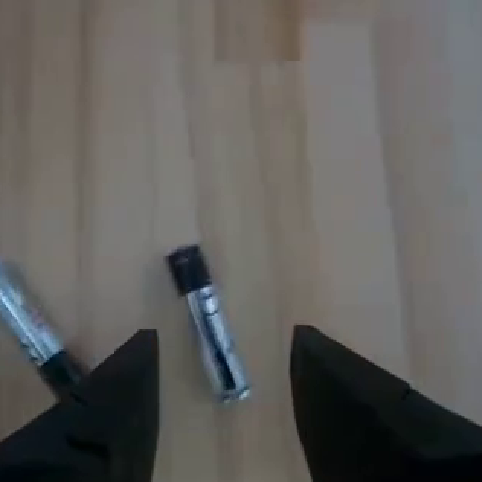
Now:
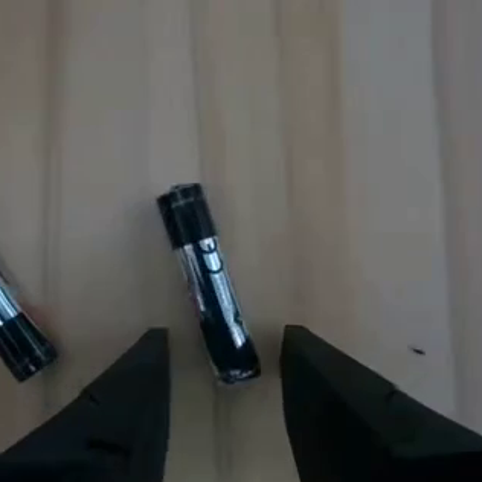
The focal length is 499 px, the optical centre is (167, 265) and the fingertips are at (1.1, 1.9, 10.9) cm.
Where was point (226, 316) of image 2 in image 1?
[222, 348]
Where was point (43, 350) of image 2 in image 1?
[79, 378]
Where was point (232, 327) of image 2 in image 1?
[227, 356]
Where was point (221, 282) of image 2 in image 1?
[217, 322]
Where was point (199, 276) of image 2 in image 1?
[199, 318]
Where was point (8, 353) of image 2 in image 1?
[52, 382]
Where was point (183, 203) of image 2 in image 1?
[187, 260]
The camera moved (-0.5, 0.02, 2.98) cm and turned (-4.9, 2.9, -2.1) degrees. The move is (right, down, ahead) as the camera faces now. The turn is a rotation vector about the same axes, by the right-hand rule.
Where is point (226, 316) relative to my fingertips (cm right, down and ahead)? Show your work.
In image 1: (222, 348)
Lens distortion: small
With the camera's turn undone = (222, 348) rotated by (4.9, -2.9, 2.1) degrees = (194, 306)
Parallax in x = 194 - 226 = -32 px
Pixels from centre = 194 - 167 = 27 px
Depth = (focal length · move right - pixels from centre · move ahead) / parallax = (499 · (-0.5) - 27 · 2.98) / (-32) = (-249.5 - 80.46) / (-32) = -329.96 / (-32) = 10.3 cm
Right of the camera = (x - centre x) · depth / focal length = (226 - 167) · 10.3 / 499 = 1.2 cm
Down from the camera = (y - centre y) · depth / focal length = (316 - 265) · 10.3 / 499 = 1.1 cm
Offset = (right, down, depth) - fingertips = (1.2, 1.1, 10.3) - (1.1, 1.9, 10.9) = (0.1, -0.8, -0.6) cm
If I closed now, would that point be between the fingertips? yes
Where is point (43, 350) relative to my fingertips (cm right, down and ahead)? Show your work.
In image 1: (79, 378)
Lens distortion: small
With the camera's turn undone = (79, 378) rotated by (4.9, -2.9, 2.1) degrees = (51, 331)
Parallax in y = 331 - 350 = -19 px
Pixels from centre = 331 - 265 = 66 px
Depth = (focal length · move down - pixels from centre · move ahead) / parallax = (499 · 0.02 - 66 · 2.98) / (-19) = (9.98 - 196.68) / (-19) = -186.7 / (-19) = 9.8 cm
Right of the camera = (x - centre x) · depth / focal length = (43 - 167) · 9.8 / 499 = -2.4 cm
Down from the camera = (y - centre y) · depth / focal length = (350 - 265) · 9.8 / 499 = 1.7 cm
Offset = (right, down, depth) - fingertips = (-2.4, 1.7, 9.8) - (1.1, 1.9, 10.9) = (-3.5, -0.2, -1.1) cm
If I closed now, would that point be between the fingertips? maybe
